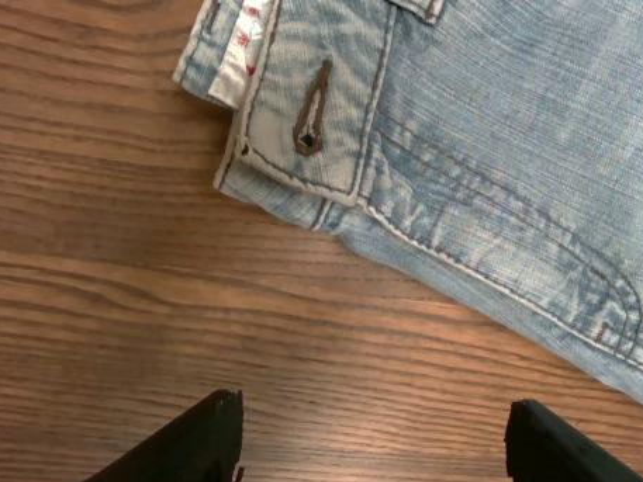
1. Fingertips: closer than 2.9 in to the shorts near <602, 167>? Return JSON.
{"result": false}
